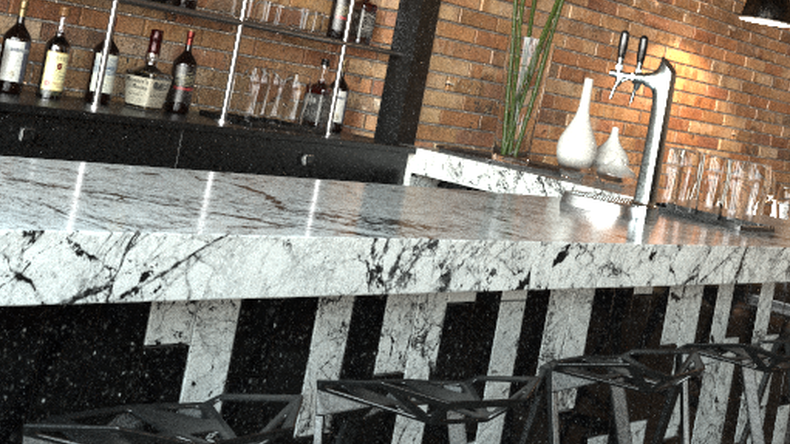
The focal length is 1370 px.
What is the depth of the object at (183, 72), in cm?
485.4
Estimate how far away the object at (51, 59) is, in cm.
440.5
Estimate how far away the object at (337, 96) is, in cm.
554.5
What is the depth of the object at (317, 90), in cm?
543.6
